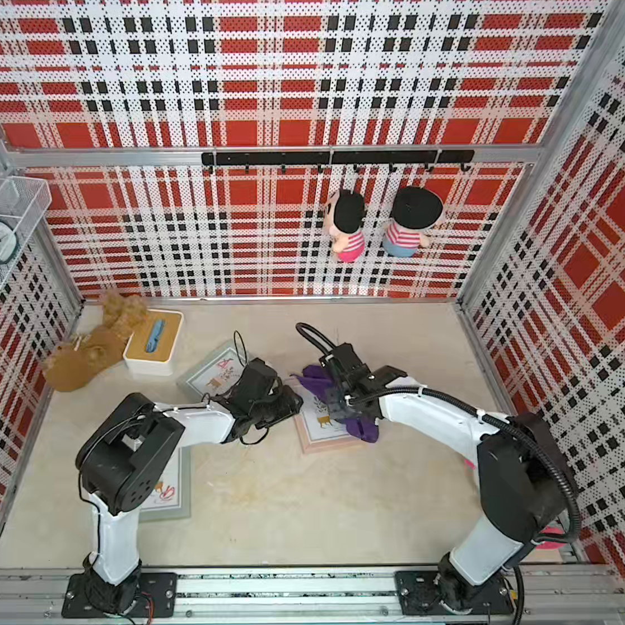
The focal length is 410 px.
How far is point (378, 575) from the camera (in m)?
0.783
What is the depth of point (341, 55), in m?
0.782
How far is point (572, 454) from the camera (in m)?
0.874
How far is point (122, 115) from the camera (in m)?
0.863
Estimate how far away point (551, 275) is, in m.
0.920
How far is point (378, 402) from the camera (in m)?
0.640
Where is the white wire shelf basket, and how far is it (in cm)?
(22, 201), 92.2 cm
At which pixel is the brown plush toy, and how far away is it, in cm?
(74, 362), 99.0 cm
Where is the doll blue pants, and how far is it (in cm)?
(414, 209), 94.2 cm
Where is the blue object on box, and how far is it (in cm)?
(159, 325), 112.5 cm
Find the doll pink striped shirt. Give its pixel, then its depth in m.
(345, 211), 0.959 m
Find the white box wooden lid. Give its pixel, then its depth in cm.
(136, 358), 105.3 cm
